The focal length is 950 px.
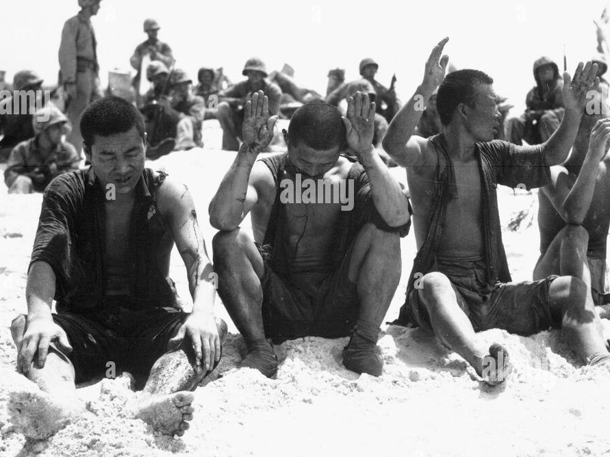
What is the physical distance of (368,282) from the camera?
4.26m

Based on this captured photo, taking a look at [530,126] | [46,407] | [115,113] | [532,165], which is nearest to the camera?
[46,407]

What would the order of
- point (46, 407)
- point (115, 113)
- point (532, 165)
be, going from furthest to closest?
1. point (532, 165)
2. point (115, 113)
3. point (46, 407)

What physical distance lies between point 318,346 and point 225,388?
654mm

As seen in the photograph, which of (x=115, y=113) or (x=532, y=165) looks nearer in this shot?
(x=115, y=113)

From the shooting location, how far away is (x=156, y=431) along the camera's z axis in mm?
3299

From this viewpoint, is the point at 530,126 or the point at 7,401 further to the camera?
the point at 530,126

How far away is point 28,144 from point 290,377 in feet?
19.4

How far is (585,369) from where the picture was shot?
4160mm

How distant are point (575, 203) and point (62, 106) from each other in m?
7.45

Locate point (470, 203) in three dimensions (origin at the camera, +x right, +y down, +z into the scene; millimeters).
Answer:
(831, -125, 4759)

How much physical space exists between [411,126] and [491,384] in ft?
4.14

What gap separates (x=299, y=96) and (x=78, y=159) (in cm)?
541

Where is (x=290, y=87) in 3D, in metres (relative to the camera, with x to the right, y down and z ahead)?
(-0.21, -2.09, 14.05)

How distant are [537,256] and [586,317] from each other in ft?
7.59

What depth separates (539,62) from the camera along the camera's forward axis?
9230mm

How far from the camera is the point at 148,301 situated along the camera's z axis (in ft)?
13.7

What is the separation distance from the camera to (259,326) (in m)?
4.20

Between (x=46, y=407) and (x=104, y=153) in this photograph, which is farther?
(x=104, y=153)

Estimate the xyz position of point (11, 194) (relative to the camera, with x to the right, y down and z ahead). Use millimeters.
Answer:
(-2642, -306, 8611)

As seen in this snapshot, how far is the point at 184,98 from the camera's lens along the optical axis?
11.8m

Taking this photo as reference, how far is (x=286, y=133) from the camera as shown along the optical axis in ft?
14.5

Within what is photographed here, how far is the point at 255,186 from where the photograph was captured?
442cm
